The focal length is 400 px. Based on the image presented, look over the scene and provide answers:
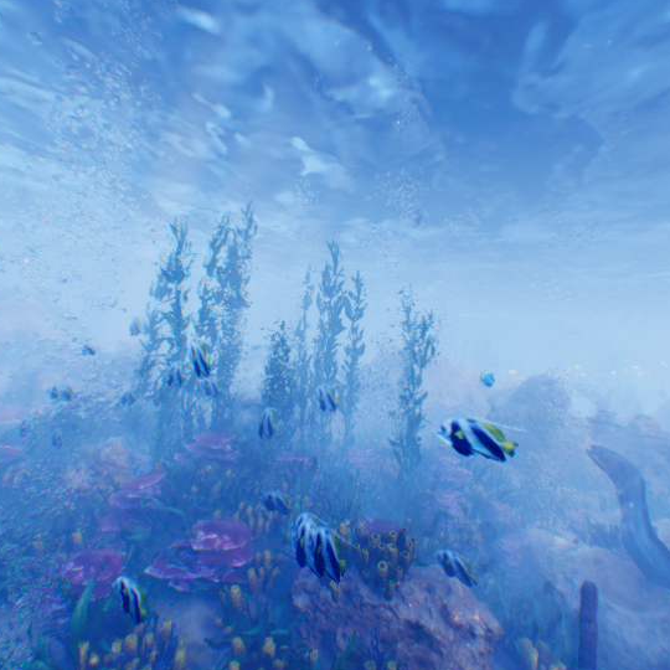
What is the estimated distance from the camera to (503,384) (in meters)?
27.3

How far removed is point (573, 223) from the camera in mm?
20839

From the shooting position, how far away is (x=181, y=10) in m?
9.70

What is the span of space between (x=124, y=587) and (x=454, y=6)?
12.1 m

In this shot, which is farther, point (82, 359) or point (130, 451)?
point (82, 359)

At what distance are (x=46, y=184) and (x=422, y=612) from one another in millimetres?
30005

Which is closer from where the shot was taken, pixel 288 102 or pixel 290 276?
pixel 288 102

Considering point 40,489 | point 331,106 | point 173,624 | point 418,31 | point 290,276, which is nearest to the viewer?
point 173,624

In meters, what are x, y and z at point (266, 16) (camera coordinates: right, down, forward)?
(-1.74, -8.09, 9.58)

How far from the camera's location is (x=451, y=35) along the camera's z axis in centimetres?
946

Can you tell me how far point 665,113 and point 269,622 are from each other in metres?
16.2

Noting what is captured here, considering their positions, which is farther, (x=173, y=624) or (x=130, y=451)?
(x=130, y=451)

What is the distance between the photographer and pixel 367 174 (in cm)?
1781

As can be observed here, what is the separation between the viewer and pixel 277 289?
61933 millimetres

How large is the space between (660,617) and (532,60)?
12626mm

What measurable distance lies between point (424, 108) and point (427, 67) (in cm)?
188

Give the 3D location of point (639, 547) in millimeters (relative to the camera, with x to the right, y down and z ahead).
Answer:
(6661, 4609, 8908)

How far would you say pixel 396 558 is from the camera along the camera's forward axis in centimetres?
626

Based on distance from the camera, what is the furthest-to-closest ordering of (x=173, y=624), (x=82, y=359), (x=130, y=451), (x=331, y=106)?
(x=82, y=359), (x=130, y=451), (x=331, y=106), (x=173, y=624)

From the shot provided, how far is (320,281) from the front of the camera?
161 feet

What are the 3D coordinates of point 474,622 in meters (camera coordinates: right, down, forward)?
(2.11, 4.29, 6.24)

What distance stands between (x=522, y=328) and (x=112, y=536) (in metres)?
79.7

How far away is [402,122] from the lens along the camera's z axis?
13419 millimetres
